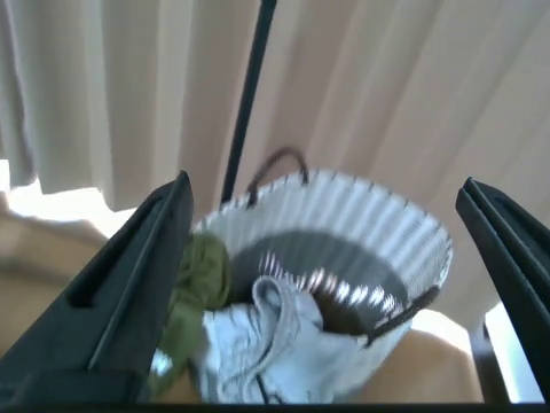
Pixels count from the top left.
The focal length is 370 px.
Question: From the camera, how far is the spot at pixel <97, 215>?
Answer: ~1078 mm

Question: closest to cam between the spot at pixel <124, 241> and the spot at pixel <433, 177>?
Answer: the spot at pixel <124, 241>

Question: From this vantage point, how far off is the spot at pixel <305, 258>?
Answer: ~856 mm

Question: Quick one: depth of the spot at pixel <421, 324>?
Answer: ~1105 mm

Question: Based on this photo, what's the distance between the spot at pixel <421, 324> and the spot at pixel <97, 215>?
Answer: ~994 mm

Question: What distance separates the spot at pixel <329, 126> from the camera?
Answer: ~830 mm

Question: Between the spot at pixel <305, 258> and the spot at pixel <251, 209>, what's the distance?
Answer: ~244 mm

